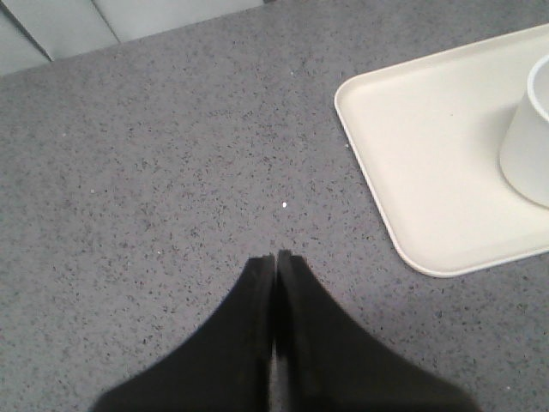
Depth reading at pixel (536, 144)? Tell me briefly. Around 29.0 centimeters.
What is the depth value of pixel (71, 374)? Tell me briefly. I'd say 31.6 centimeters.
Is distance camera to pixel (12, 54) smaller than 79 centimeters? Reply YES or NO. YES
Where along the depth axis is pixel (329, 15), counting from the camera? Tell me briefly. 50.4 centimeters or so.
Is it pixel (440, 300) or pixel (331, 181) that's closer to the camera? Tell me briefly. Pixel (440, 300) sits closer.
